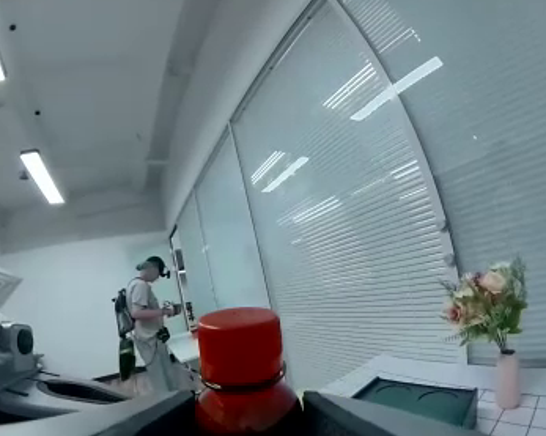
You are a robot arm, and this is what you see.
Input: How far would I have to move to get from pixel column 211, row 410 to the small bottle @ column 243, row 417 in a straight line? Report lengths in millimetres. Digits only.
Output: 13
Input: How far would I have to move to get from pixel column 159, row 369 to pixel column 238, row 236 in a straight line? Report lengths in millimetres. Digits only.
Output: 1489
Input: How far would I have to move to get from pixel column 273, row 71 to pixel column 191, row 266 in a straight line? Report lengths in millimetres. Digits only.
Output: 2653
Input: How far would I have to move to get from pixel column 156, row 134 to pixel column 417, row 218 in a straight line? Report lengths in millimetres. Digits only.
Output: 3618
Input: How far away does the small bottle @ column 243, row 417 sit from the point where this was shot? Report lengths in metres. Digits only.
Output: 0.064
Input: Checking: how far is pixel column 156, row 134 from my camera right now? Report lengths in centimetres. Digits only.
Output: 334.5
